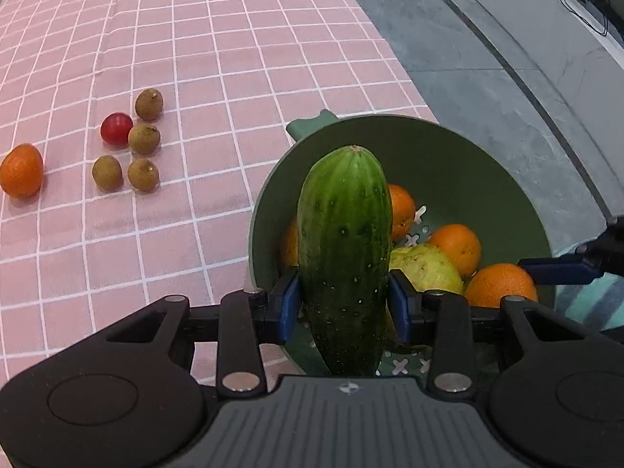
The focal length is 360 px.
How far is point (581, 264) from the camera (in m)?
0.162
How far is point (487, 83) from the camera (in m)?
1.131
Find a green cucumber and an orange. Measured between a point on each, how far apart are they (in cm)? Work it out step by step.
Green cucumber: at (345, 205), depth: about 11.0 cm
Orange: at (460, 244), depth: about 25.0 cm
Difference in the image plane: about 8.9 cm
Depth difference = 25.0 - 11.0 = 14.0 cm
Straight-line distance = sqrt(difference in the image plane^2 + depth difference^2) = sqrt(8.9^2 + 14.0^2) = 16.6 cm
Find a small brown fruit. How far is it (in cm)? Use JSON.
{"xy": [106, 172], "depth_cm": 23.4}
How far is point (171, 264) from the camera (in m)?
0.232
